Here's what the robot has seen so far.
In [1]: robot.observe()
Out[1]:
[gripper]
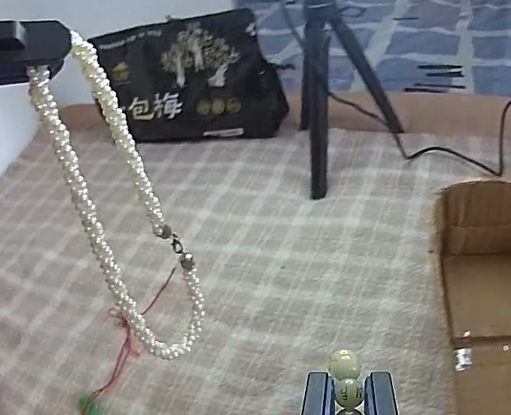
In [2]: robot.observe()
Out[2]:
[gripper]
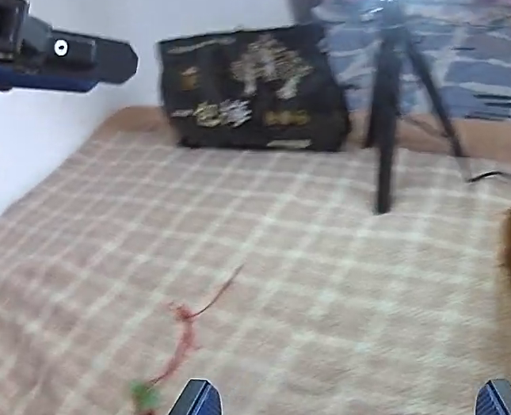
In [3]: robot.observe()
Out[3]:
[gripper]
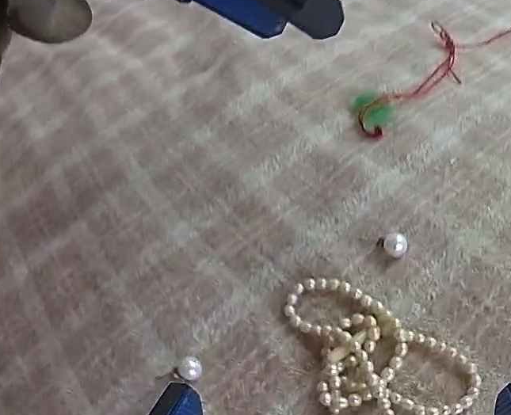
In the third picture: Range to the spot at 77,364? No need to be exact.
I'd say 183 mm.
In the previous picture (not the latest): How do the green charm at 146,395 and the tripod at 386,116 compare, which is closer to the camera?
The green charm is nearer the lens.
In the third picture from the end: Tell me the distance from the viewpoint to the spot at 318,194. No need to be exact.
The depth is 444 mm.
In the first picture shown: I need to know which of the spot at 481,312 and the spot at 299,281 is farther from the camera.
Probably the spot at 299,281.
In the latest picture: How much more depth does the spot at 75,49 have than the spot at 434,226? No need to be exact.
170 mm.
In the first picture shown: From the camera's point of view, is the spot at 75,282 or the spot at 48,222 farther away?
The farther one is the spot at 48,222.
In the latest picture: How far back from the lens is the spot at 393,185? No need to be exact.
202 mm.
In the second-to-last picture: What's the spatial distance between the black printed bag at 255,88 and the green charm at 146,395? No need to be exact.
They're about 371 mm apart.
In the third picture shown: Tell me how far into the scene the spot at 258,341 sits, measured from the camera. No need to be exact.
Roughly 172 mm.
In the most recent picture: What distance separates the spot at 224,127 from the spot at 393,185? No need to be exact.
Looks like 94 mm.
